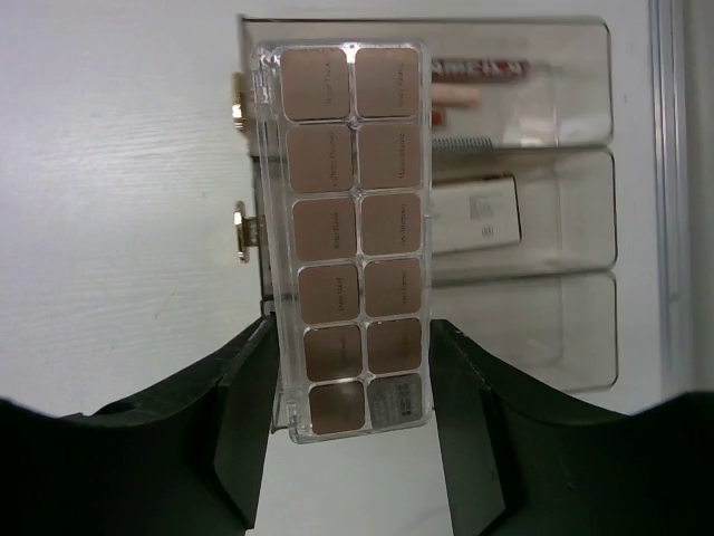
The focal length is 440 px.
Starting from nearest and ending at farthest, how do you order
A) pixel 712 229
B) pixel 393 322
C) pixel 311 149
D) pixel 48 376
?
pixel 311 149
pixel 393 322
pixel 48 376
pixel 712 229

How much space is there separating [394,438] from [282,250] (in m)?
0.243

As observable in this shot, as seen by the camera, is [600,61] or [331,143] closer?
[331,143]

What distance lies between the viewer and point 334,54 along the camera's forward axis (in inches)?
4.69

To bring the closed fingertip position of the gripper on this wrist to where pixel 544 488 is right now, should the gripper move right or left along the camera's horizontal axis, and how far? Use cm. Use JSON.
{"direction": "right", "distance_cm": 2.6}

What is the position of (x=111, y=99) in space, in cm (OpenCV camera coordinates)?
(-16.4, -11.2, 29.4)

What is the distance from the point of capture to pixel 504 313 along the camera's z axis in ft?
1.092

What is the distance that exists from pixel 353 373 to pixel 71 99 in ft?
0.917

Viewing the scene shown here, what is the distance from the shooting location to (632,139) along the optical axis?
34.0 cm

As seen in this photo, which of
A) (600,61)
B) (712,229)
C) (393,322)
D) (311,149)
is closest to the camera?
(311,149)

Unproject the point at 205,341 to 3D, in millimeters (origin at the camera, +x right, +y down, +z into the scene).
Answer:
(-104, 53, 309)

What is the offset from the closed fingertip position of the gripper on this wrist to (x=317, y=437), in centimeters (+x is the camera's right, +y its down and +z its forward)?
(-1.2, 3.8, 0.1)

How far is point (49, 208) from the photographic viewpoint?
0.292 meters

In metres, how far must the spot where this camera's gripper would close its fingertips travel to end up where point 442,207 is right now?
0.178

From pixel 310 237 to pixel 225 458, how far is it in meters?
0.065

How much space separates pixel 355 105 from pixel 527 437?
96mm

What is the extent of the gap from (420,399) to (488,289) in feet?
0.637

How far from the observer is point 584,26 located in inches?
13.01

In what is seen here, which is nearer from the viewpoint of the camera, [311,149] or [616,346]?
[311,149]

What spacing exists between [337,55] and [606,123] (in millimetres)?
300

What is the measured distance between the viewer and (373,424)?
153 mm

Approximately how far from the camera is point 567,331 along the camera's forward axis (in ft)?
1.116

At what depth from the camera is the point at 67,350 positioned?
298 millimetres

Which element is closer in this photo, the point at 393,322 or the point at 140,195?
the point at 393,322

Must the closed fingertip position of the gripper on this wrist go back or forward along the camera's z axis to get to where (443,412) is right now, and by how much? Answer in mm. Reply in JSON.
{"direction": "back", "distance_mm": 27}

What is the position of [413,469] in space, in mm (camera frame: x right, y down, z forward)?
(46, 154, 331)

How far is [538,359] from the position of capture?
0.338 meters
